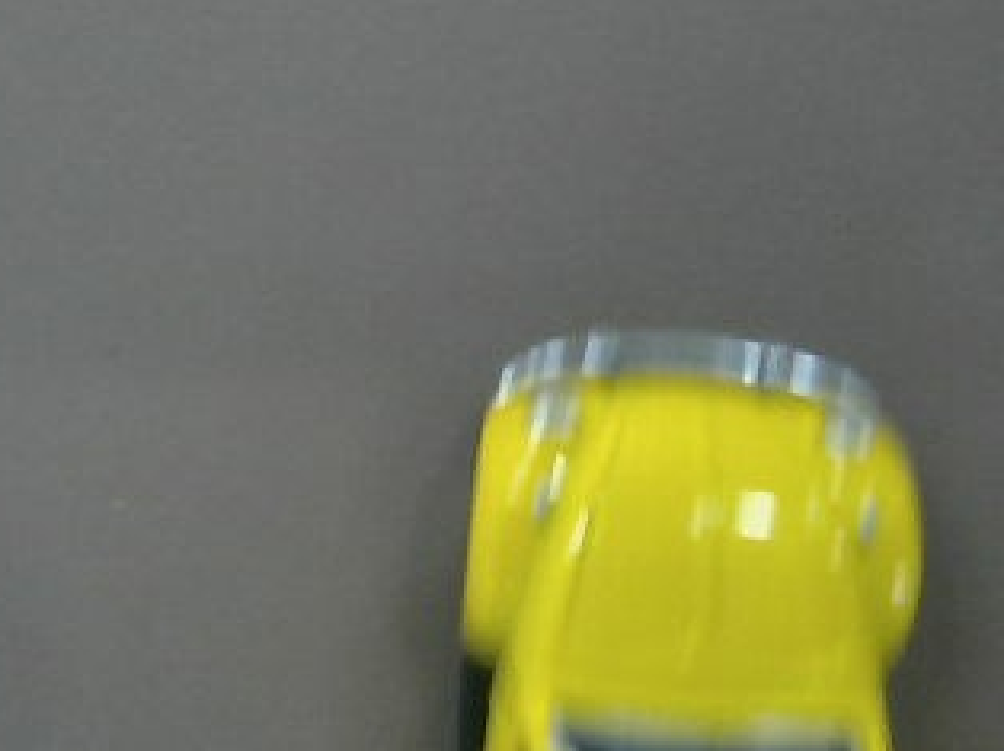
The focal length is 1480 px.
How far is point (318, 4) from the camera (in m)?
0.18
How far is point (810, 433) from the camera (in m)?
0.15
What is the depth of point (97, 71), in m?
0.18
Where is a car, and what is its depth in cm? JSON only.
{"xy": [698, 512], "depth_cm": 14.0}
